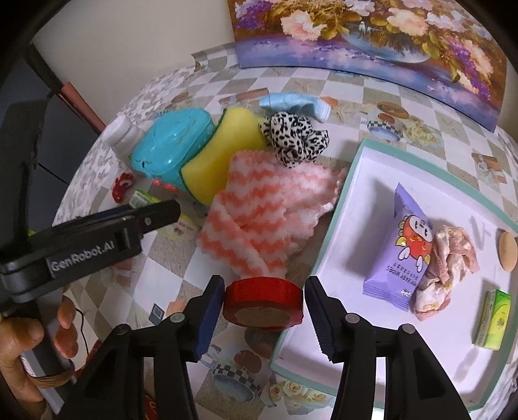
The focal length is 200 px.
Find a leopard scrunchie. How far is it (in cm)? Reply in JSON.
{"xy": [297, 138], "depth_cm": 15.9}
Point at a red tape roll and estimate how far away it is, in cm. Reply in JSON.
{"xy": [263, 303], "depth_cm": 10.2}
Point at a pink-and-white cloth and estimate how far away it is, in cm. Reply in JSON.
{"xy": [259, 219], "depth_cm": 17.0}
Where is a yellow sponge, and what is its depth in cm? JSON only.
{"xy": [223, 154], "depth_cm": 15.6}
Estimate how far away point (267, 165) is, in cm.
17.8
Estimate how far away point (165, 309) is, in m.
0.19
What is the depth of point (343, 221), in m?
0.18
